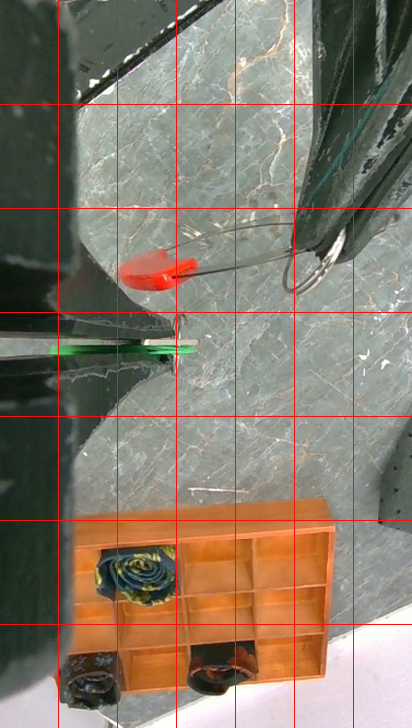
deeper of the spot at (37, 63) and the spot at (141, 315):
the spot at (141, 315)
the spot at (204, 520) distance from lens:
53.0 centimeters
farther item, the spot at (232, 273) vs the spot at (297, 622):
the spot at (297, 622)
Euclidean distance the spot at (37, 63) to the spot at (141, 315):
8.3 centimeters
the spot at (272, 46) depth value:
36.2 centimeters
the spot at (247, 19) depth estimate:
35.4 centimeters
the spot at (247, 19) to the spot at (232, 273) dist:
20.0 centimeters
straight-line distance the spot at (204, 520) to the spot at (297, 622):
19.7 centimeters
